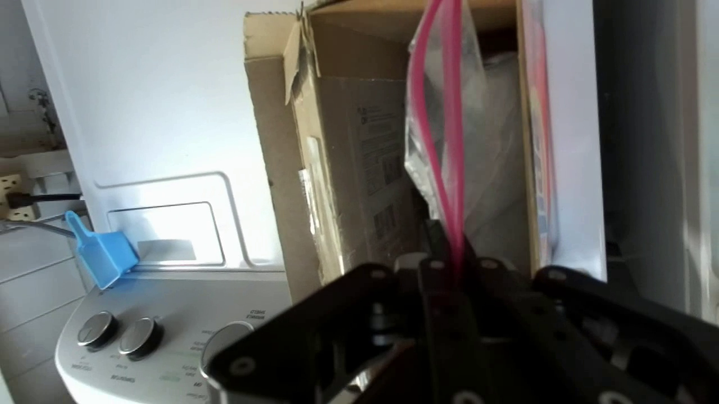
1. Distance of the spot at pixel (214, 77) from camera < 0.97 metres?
yes
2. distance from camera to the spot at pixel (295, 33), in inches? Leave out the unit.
9.2
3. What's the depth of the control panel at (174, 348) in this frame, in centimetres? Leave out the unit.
48.7
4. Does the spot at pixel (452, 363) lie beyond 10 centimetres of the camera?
no
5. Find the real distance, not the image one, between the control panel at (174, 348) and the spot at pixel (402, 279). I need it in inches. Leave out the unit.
17.9
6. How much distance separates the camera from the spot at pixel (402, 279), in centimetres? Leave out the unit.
12.8
